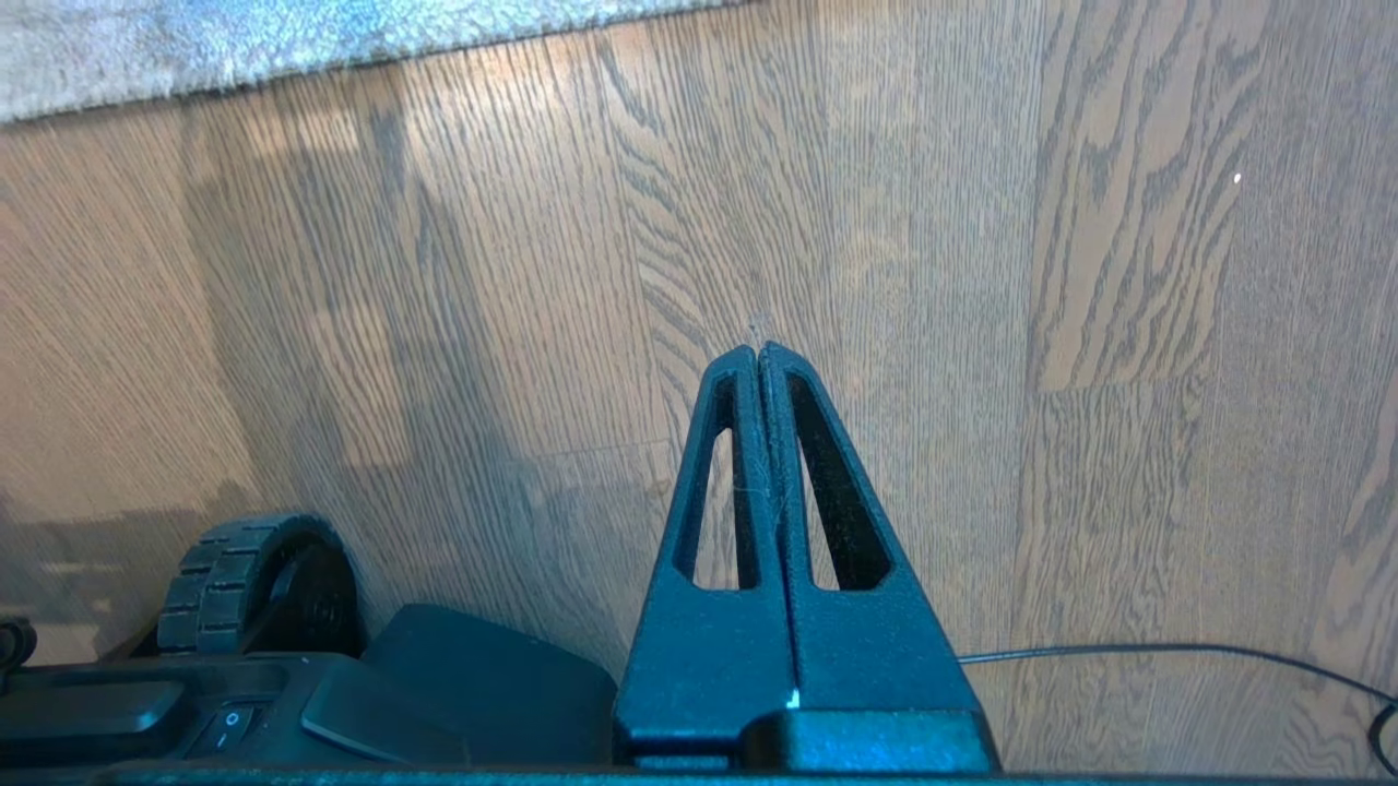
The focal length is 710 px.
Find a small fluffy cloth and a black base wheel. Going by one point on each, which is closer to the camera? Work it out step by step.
Small fluffy cloth: at (94, 52), depth ≈ 38.4 cm
Black base wheel: at (259, 596), depth ≈ 44.5 cm
Compare the depths: 38.4 < 44.5
Closer to the camera: small fluffy cloth
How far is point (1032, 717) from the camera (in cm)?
61.4
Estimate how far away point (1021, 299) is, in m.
0.456
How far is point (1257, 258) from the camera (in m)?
0.446
